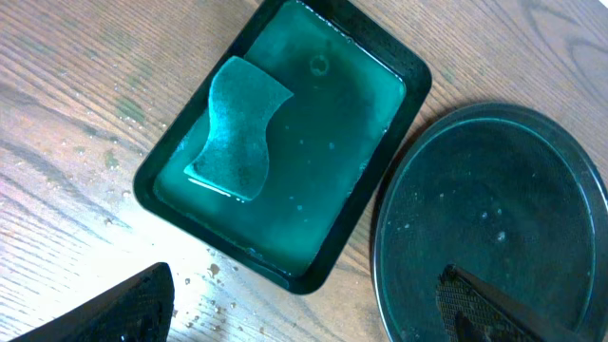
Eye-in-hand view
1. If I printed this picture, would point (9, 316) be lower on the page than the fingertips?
Yes.
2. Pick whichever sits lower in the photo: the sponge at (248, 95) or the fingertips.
In the photo, the fingertips appear lower than the sponge at (248, 95).
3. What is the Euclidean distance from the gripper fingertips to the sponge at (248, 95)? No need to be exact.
21 centimetres from the fingertips.
